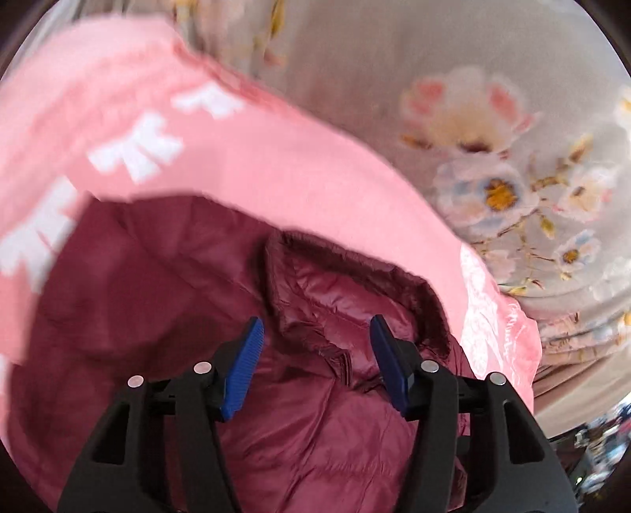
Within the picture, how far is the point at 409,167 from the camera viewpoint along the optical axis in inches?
15.34

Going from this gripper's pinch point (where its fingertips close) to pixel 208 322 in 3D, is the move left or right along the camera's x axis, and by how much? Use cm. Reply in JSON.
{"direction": "left", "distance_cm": 7.6}

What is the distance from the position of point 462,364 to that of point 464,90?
15.03 inches

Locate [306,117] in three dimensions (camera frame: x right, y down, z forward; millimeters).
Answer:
(-15, -234, 364)

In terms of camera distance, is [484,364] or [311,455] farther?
[484,364]

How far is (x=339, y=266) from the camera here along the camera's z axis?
23.3cm

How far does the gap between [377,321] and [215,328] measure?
0.11 metres

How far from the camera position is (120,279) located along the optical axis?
0.13 metres

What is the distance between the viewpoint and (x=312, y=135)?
1.125 ft

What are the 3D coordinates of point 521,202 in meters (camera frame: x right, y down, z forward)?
(0.393, -0.103, 0.331)

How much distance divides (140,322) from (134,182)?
15.1 centimetres

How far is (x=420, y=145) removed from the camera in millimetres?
338

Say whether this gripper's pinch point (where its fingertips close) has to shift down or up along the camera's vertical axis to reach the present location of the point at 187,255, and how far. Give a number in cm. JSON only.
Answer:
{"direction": "up", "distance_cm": 3.6}

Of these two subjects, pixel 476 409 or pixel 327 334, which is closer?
pixel 476 409

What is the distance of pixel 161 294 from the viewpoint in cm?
14.7

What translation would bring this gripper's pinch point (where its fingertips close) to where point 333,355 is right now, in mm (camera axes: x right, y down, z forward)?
(15, 48, 59)

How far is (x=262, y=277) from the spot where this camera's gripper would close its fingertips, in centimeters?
8.3

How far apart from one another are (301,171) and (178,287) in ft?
0.69

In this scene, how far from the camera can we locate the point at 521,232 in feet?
1.26

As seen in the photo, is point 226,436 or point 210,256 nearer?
point 226,436

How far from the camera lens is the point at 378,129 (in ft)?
1.13

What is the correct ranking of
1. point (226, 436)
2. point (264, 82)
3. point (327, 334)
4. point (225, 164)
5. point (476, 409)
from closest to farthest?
point (476, 409) < point (226, 436) < point (327, 334) < point (225, 164) < point (264, 82)

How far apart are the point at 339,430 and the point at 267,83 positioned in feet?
1.56

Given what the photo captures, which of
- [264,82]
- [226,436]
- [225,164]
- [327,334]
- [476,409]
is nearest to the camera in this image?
[476,409]

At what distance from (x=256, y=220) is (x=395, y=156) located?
0.29 meters

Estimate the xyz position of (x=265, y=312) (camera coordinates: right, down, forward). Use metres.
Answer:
(-0.040, 0.045, 0.187)

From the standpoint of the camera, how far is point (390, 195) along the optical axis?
1.200 feet
